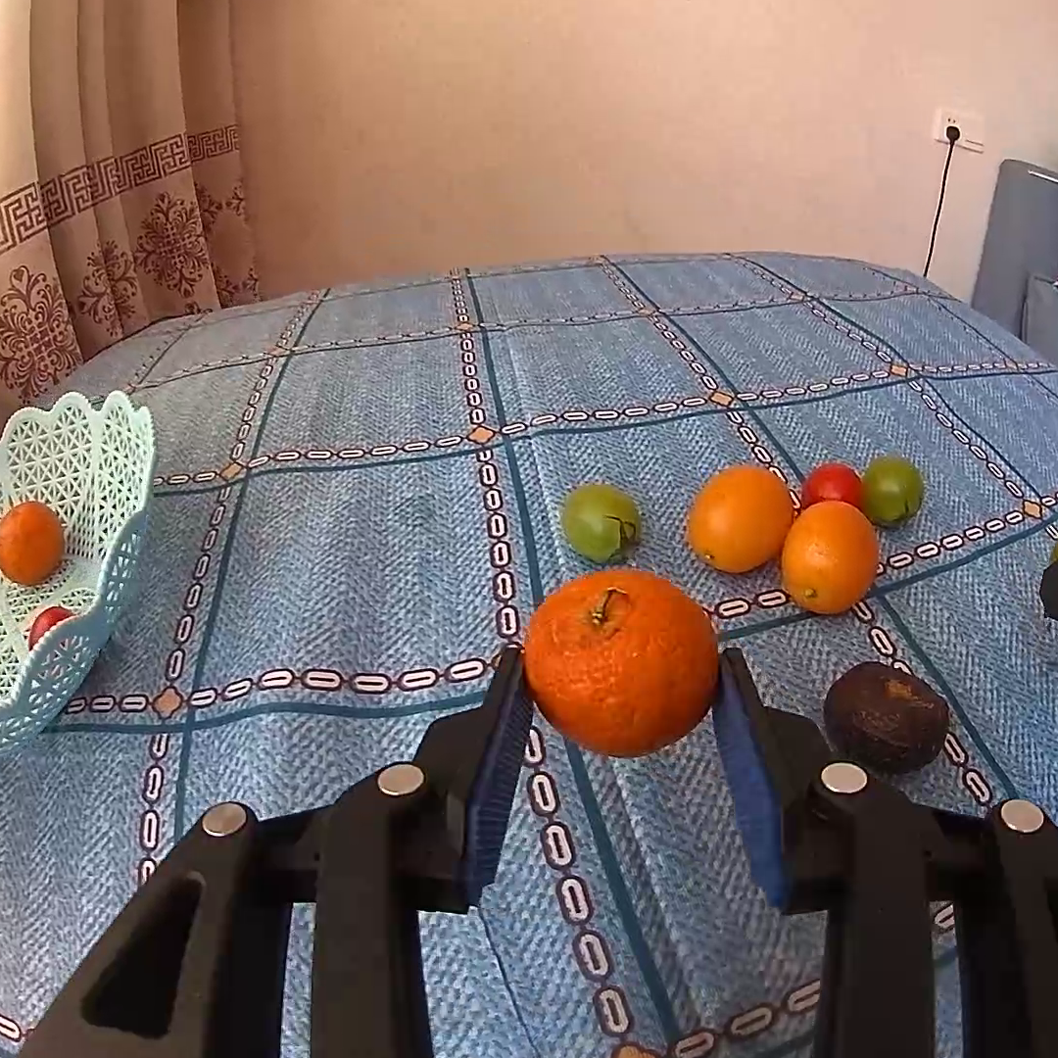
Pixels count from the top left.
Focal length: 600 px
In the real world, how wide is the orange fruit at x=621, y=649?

About 3.5cm.

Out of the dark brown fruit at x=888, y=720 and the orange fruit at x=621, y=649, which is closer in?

Going with the orange fruit.

